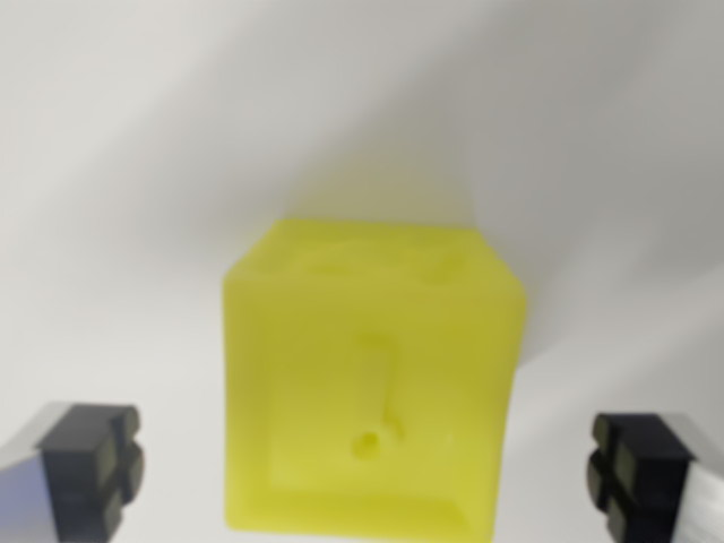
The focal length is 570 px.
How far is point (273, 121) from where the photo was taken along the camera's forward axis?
0.15 m

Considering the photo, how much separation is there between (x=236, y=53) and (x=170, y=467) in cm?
12.2

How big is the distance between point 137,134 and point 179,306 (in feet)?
0.15

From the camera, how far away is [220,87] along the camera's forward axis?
0.14 metres

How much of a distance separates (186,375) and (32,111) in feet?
0.26

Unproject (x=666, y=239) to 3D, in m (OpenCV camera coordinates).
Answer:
(0.080, -0.009, 0.155)

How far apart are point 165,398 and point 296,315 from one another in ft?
0.28

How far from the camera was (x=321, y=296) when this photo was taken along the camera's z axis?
0.10m

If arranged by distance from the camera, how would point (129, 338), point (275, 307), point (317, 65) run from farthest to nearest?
point (129, 338)
point (317, 65)
point (275, 307)

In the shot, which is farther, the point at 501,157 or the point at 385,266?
the point at 501,157

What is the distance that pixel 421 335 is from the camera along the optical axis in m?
0.10

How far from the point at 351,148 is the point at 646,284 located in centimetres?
8.9

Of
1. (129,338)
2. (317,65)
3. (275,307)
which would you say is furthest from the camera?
(129,338)

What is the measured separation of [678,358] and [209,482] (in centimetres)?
14.4

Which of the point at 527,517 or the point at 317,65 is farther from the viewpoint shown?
the point at 527,517

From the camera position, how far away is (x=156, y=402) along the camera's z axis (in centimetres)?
16.9

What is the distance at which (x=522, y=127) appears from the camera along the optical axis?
0.480ft

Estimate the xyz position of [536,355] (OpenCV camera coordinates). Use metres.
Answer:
(0.048, 0.024, 0.165)

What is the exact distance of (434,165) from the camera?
0.489ft

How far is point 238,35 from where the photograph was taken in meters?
0.14

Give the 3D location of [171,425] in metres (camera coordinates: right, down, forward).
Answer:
(-0.059, 0.045, 0.171)

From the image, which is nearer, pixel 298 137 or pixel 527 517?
pixel 298 137

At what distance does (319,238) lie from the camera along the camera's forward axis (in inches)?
5.31
